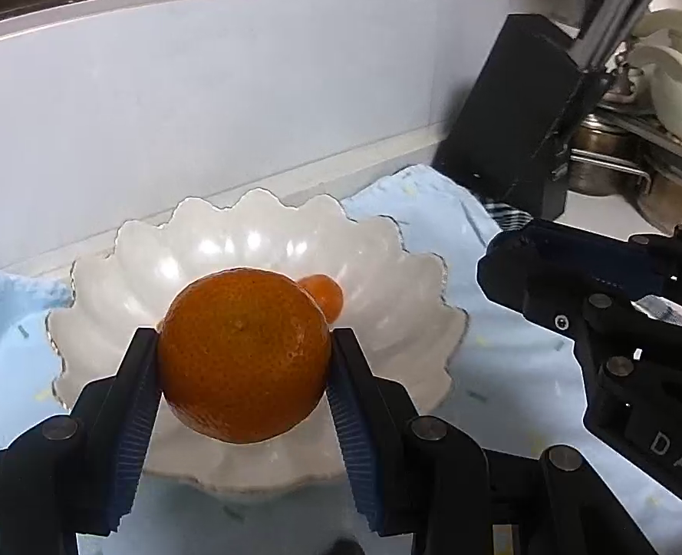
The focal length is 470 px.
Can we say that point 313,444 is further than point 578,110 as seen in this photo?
No

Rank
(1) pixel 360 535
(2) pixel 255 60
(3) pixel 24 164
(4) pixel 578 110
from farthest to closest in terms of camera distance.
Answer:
1. (4) pixel 578 110
2. (2) pixel 255 60
3. (3) pixel 24 164
4. (1) pixel 360 535

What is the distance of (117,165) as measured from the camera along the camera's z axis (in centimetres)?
35.0

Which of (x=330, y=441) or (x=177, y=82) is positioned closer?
(x=330, y=441)

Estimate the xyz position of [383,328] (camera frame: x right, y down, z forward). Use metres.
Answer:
(0.034, 0.040, 0.368)

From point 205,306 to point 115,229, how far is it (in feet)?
1.067

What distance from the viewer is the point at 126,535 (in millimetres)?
234

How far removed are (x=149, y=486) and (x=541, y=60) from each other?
1.666ft

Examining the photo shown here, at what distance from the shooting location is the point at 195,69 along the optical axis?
0.350 m

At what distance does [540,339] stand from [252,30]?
37.0 cm

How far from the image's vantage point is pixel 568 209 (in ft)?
1.903

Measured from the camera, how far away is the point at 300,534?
0.837 ft

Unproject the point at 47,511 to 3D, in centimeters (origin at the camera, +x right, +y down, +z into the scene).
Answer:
(-3.8, 3.5, 5.1)

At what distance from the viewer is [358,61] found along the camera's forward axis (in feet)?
1.527

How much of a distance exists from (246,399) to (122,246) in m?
0.308

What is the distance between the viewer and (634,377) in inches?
3.59

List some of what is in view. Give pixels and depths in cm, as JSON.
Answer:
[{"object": "white scalloped bowl", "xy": [410, 297], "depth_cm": 36.6}, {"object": "light blue cloth", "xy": [517, 404], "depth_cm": 33.9}]

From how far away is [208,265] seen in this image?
403mm
